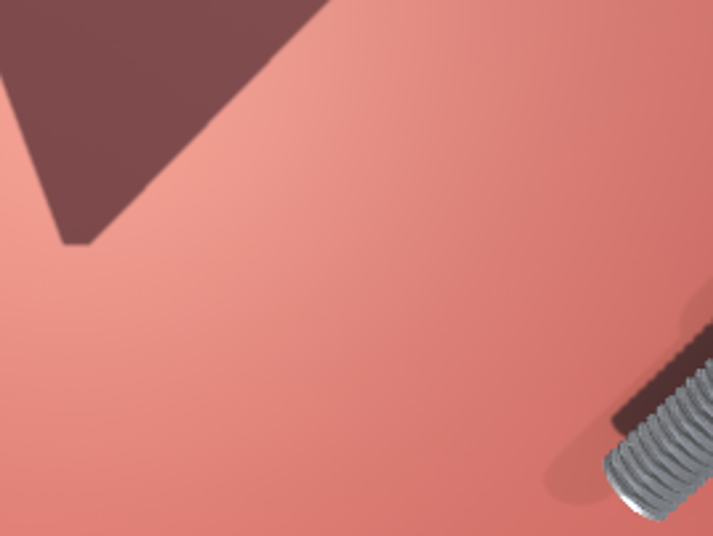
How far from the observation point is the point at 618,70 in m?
0.145

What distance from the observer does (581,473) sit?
0.591ft

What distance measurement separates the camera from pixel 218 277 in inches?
6.32

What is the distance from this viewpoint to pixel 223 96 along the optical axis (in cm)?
14.6

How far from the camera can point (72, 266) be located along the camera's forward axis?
6.27 inches
